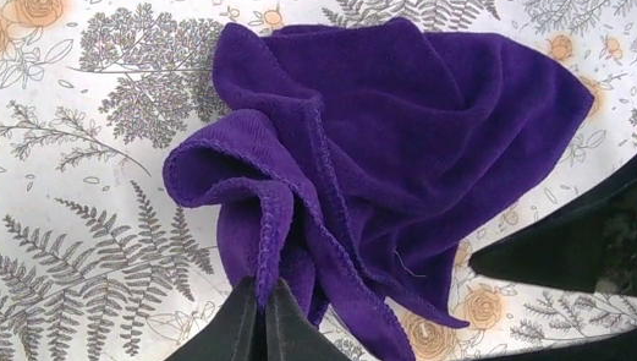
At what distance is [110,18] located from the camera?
1.034 feet

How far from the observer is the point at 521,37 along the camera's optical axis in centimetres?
39.4

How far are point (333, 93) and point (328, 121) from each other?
18 millimetres

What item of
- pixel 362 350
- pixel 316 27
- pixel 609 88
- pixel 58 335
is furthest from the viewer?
pixel 609 88

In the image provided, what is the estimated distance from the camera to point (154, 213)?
0.300 meters

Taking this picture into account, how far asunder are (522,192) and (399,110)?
0.321 feet

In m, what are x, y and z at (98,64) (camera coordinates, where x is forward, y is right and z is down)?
(0.308, -0.131, -0.069)

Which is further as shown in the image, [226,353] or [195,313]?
[195,313]

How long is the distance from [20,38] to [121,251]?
0.138 m

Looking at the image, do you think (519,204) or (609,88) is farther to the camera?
(609,88)

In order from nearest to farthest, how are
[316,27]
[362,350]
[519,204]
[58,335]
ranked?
1. [58,335]
2. [362,350]
3. [316,27]
4. [519,204]

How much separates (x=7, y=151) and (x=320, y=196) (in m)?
0.187

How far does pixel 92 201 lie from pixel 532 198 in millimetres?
286

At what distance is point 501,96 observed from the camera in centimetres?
34.2

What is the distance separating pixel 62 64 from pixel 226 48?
9.7 centimetres

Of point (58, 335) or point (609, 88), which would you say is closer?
point (58, 335)

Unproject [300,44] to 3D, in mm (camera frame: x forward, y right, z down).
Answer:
(322, -12, -81)

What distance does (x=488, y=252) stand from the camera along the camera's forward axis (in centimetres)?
24.9

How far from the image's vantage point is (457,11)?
1.260 feet

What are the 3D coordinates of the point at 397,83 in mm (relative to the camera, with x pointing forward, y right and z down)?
(326, 47, -57)

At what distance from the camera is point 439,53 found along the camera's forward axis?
13.34 inches

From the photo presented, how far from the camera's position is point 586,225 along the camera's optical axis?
0.221 m

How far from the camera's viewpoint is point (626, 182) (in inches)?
8.14
